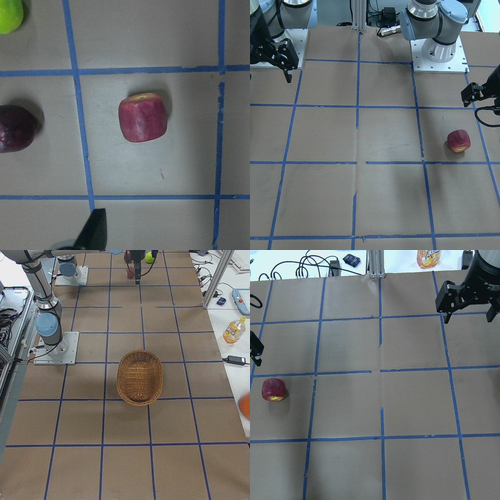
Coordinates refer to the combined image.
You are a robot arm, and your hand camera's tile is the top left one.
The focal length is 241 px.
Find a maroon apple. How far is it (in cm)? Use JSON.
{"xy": [10, 129], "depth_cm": 35.9}
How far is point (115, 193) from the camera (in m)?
0.459
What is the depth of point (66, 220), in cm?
47.9
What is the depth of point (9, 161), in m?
0.445
